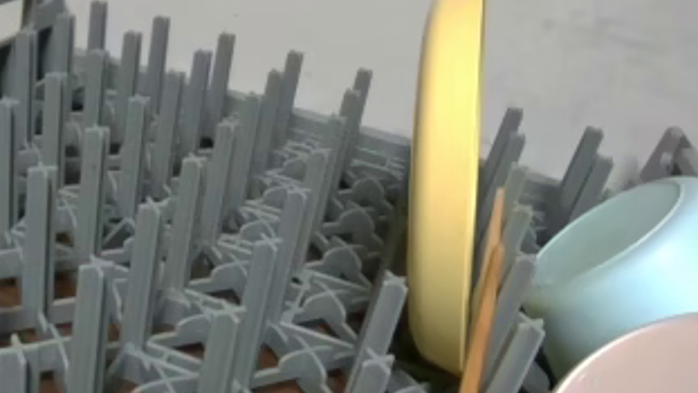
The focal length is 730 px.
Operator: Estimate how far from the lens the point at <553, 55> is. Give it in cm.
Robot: Roughly 57.5 cm.
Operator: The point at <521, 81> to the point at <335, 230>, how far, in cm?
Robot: Somewhere around 20.7 cm.
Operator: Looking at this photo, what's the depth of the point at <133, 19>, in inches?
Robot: Estimated at 23.7 in.
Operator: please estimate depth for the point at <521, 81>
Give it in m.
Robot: Its depth is about 0.586 m.
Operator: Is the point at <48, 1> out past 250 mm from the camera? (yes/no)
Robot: yes
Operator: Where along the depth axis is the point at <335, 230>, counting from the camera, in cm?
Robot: Maybe 47.3 cm.
